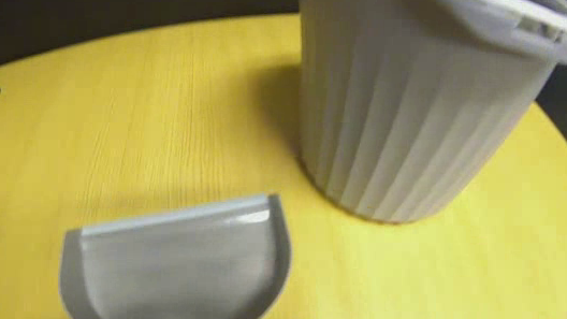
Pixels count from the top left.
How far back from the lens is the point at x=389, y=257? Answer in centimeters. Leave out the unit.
29.8
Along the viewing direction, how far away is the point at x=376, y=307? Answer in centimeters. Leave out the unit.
26.4
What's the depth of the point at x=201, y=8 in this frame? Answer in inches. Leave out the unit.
21.9
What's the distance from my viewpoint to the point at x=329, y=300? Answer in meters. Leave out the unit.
0.267
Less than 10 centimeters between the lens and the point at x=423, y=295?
no
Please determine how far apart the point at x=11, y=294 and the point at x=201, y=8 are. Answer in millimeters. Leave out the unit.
578
